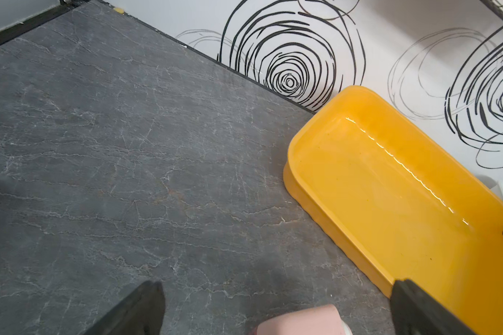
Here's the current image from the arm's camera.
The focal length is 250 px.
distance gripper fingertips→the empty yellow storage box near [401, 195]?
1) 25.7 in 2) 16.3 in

2) 16.3 in

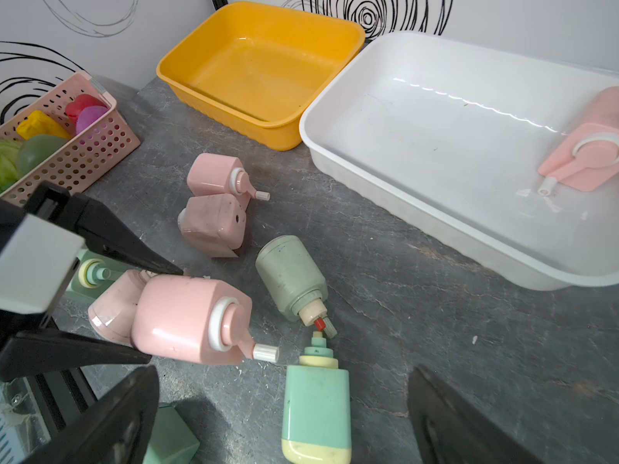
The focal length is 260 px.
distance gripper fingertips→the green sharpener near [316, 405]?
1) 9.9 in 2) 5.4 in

2) 5.4 in

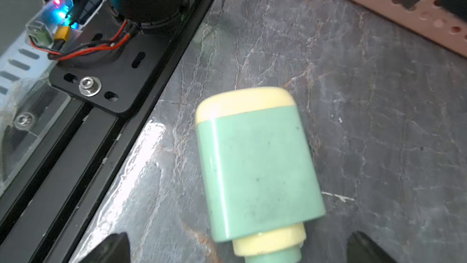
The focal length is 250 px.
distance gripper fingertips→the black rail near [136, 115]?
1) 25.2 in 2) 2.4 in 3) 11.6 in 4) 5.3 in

4) 5.3 in

